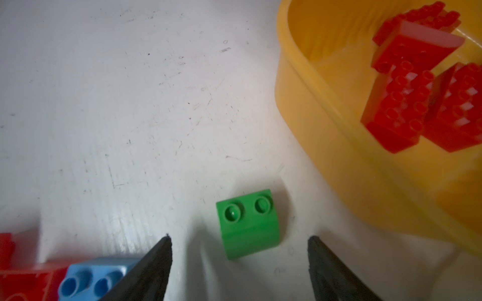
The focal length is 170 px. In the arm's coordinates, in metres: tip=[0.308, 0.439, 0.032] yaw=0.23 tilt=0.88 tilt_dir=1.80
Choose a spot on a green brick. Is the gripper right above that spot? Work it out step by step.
Green brick: at (249, 223)
Going straight down, the gripper lands at: (238, 244)
Error right in the picture ≈ 0.005 m
Error up in the picture ≈ 0.009 m
Picture right, in the arm's axes = (cos(yaw), sin(yaw)) = (cos(0.23), sin(0.23)) = (0.974, 0.228)
Picture up, in the arm's axes = (-sin(yaw), cos(yaw)) = (-0.228, 0.974)
Move = error right × picture right + error up × picture up = 0.005 × (0.974, 0.228) + 0.009 × (-0.228, 0.974) = (0.003, 0.010) m
Target = tip + move = (0.308, 0.439) + (0.003, 0.010) = (0.311, 0.449) m
Length of the move = √(0.003² + 0.010²) = 0.010 m
Lined up (within 0.02 m)? 0.010 < 0.02, so yes
